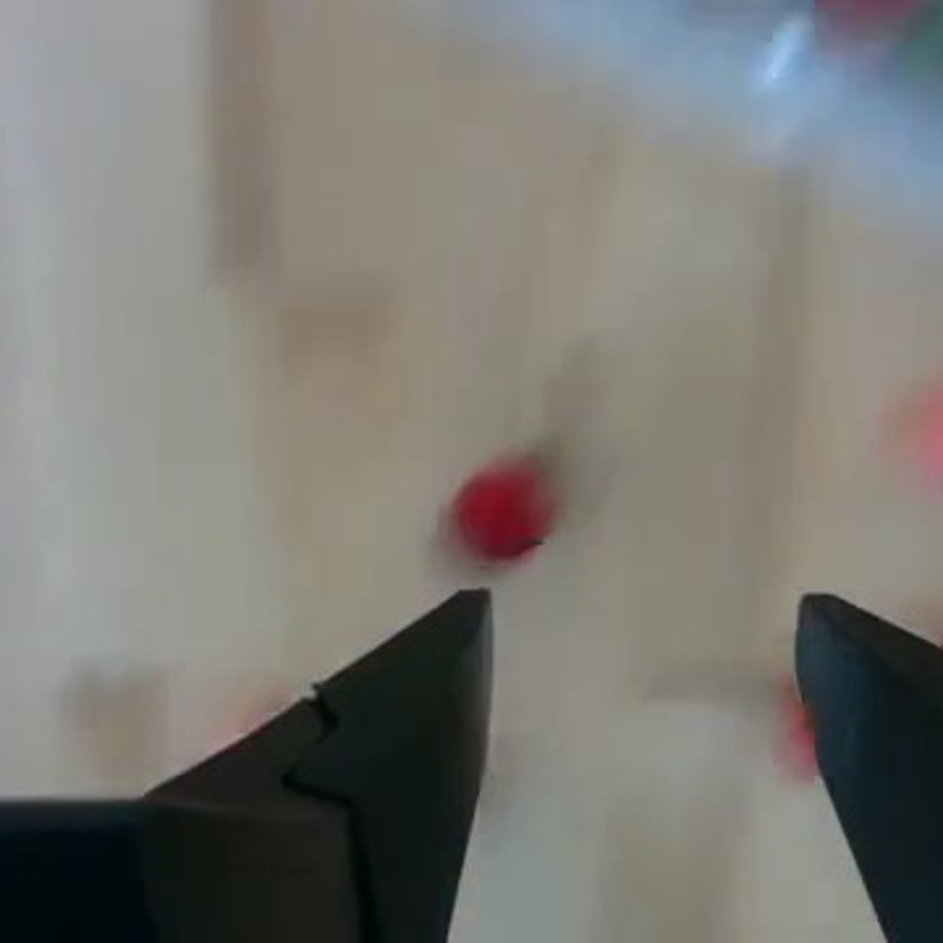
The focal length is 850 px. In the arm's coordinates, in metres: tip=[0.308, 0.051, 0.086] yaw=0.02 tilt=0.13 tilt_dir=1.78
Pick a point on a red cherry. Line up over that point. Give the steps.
Red cherry: pixel (501, 501)
Where the gripper would land: (624, 468)
Error right in the picture: about -0.030 m
Error up in the picture: about -0.008 m
Picture right, in the arm's axes = (cos(yaw), sin(yaw)) = (cos(0.02), sin(0.02)) = (1.000, 0.020)
Picture up, in the arm's axes = (-sin(yaw), cos(yaw)) = (-0.020, 1.000)
Move = error right * picture right + error up * picture up = -0.030 * (1.000, 0.020) + (-0.008) * (-0.020, 1.000) = (-0.030, -0.009) m
Goal = tip + move = (0.308, 0.051) + (-0.030, -0.009) = (0.278, 0.042) m
Distance to move = sqrt((-0.030)^2 + (-0.009)^2) = 0.031 m
Already lined up (within 0.02 m)? 0.031 >= 0.02, so no
